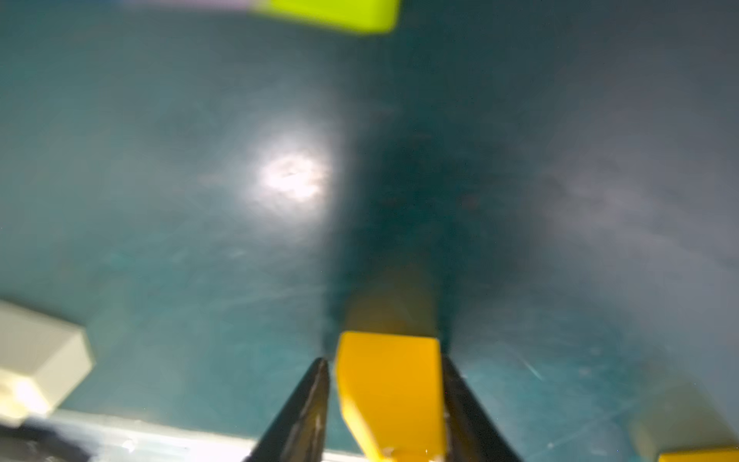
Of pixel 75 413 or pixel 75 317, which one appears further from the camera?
pixel 75 413

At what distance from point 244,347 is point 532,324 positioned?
0.344ft

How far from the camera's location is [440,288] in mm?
75

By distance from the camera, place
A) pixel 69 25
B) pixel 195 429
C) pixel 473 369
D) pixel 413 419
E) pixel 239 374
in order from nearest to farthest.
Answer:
pixel 69 25 < pixel 413 419 < pixel 473 369 < pixel 239 374 < pixel 195 429

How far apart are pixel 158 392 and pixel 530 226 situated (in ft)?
0.62

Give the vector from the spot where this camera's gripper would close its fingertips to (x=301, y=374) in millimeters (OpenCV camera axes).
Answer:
(-32, 8, 16)

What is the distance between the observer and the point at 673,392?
0.09m

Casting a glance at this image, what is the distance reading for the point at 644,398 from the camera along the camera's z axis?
9.7cm

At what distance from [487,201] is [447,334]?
1.86 inches

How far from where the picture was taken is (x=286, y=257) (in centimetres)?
7.4

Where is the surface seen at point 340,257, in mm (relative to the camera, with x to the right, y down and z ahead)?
(-9, 8, 72)

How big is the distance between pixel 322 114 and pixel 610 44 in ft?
0.16

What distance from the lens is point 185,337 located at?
0.340 ft

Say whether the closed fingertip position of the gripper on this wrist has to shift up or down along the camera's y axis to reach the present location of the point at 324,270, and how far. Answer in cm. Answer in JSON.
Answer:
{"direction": "up", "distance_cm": 3.9}

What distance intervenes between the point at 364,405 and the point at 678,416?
12.9cm

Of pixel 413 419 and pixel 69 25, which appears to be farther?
pixel 413 419

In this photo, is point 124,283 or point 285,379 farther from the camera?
point 285,379

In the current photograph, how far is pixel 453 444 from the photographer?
76 millimetres

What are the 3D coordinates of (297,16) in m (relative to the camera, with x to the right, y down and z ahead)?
(-0.013, -0.033, 0.043)

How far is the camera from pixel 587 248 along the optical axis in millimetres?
63

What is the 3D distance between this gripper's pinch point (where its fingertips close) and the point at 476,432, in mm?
40

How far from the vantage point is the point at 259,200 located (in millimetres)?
64

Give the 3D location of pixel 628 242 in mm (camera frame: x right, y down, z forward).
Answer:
(60, 3, 61)

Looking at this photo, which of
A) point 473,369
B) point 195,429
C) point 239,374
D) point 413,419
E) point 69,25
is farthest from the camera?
point 195,429

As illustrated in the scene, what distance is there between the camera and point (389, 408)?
7.1 cm

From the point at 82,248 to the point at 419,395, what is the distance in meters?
0.11

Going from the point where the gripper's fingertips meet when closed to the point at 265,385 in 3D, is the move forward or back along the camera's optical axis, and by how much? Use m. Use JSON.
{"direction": "forward", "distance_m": 0.025}
